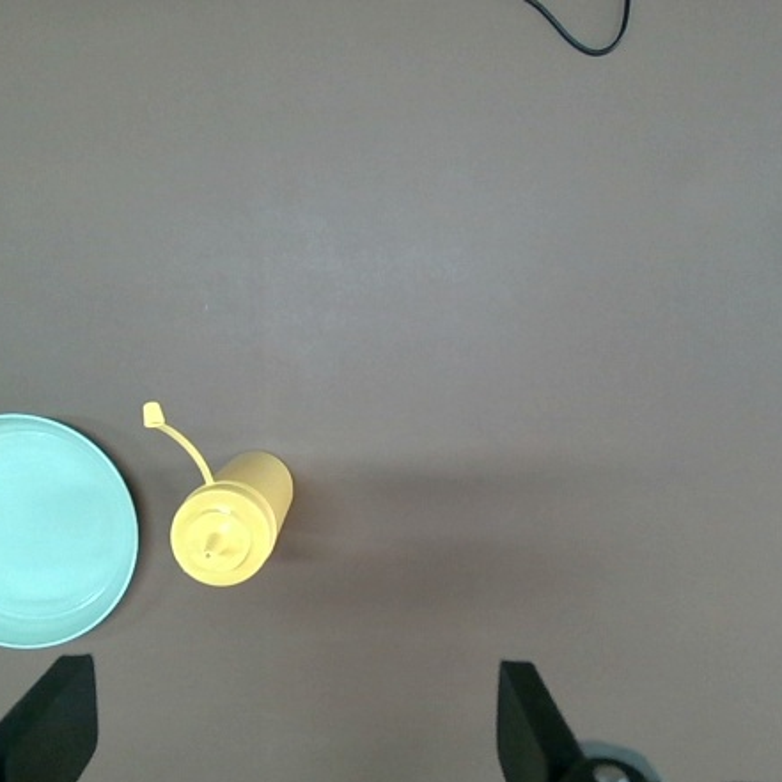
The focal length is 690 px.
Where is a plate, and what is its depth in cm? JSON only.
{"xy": [18, 523], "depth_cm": 58.2}
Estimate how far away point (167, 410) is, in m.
0.576
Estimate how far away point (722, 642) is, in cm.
58.6
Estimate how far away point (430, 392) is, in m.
0.569
